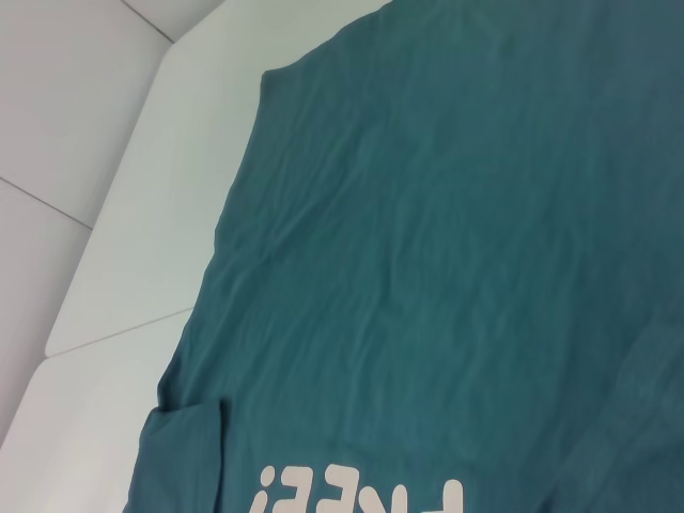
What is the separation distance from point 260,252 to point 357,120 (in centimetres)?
14.8

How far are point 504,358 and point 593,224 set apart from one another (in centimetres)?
8.7

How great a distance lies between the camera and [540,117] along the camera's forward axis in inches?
16.61

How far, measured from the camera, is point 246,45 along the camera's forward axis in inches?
35.53

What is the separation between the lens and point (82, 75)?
3.313ft

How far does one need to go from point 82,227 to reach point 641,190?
2.770 ft

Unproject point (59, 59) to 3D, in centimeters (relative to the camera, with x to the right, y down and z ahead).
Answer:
(-43.4, -30.2, 98.2)

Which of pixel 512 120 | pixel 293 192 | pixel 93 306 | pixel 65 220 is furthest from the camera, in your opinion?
pixel 65 220

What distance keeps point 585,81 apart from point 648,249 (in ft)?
0.452

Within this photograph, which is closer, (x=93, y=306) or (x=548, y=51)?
(x=548, y=51)

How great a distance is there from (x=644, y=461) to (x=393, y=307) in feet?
0.616

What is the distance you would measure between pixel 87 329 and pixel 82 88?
420 millimetres

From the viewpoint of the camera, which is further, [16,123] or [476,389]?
[16,123]

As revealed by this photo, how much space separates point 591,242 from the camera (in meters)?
0.347

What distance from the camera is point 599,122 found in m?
0.385

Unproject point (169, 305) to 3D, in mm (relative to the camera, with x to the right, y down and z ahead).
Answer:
(-184, 46, 669)

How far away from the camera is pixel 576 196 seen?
369 mm

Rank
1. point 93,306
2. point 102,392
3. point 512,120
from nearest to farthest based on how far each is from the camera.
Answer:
point 512,120 → point 102,392 → point 93,306

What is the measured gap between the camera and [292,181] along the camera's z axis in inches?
23.97

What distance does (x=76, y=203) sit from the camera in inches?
38.47

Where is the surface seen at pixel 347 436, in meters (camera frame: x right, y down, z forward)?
(0.000, 0.109, 0.400)

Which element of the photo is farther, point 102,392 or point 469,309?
point 102,392

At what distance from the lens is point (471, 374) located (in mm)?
358
